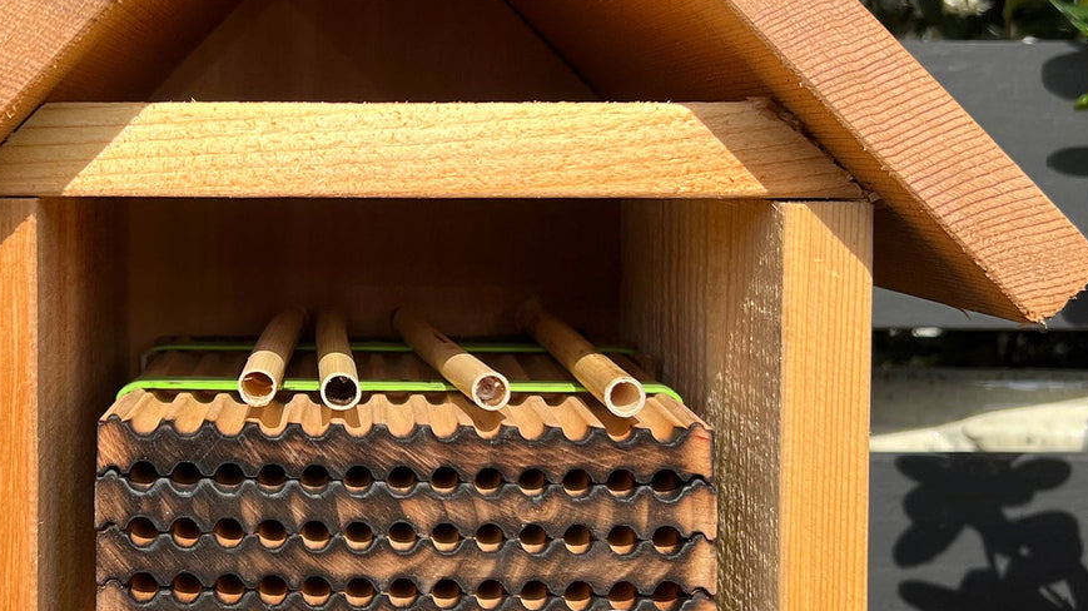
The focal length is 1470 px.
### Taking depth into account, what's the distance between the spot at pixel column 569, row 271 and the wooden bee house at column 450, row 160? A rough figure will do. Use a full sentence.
The distance from the spot at pixel column 569, row 271 to the wooden bee house at column 450, row 160 is 7 inches.

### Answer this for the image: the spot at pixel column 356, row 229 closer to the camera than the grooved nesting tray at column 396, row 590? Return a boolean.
False

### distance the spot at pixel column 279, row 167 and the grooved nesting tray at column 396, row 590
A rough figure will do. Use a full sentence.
As the crow flies, the spot at pixel column 279, row 167 to the grooved nesting tray at column 396, row 590 is 5 inches.

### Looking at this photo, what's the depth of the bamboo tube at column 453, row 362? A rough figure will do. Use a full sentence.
Along the camera's viewing axis, the bamboo tube at column 453, row 362 is 16 inches out.

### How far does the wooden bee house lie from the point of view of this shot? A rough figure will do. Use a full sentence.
The estimated depth of the wooden bee house from the camera is 15 inches.

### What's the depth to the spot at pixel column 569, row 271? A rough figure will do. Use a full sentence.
Looking through the camera, the spot at pixel column 569, row 271 is about 22 inches away.

